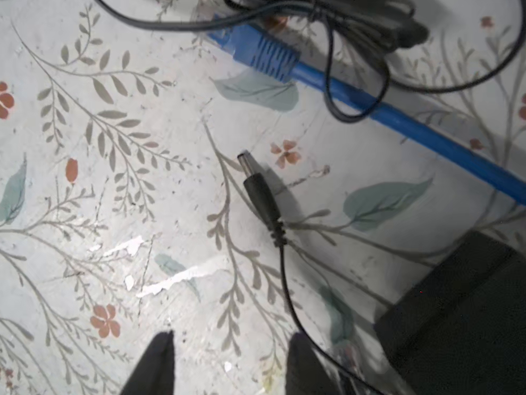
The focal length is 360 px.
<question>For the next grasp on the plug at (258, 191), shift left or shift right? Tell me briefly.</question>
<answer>Right, judging by the image.</answer>
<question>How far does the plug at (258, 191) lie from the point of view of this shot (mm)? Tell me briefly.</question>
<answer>About 133 mm from the camera.</answer>
